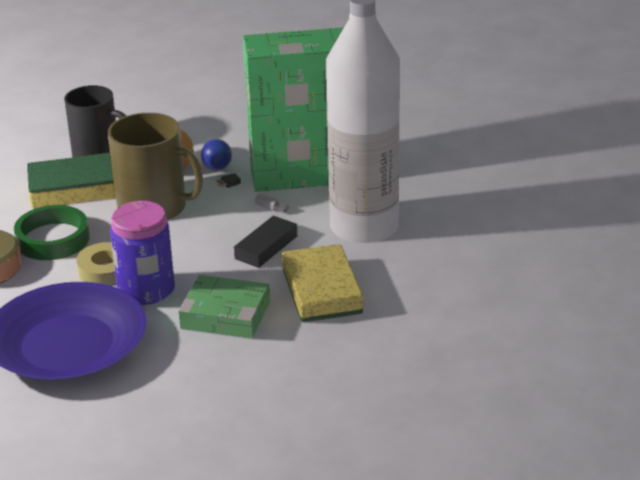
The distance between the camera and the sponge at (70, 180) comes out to 1.89 metres.
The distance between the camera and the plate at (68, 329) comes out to 1.66 metres.
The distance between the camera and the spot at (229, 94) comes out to 2.15 metres.
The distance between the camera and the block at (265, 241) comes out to 1.78 metres.
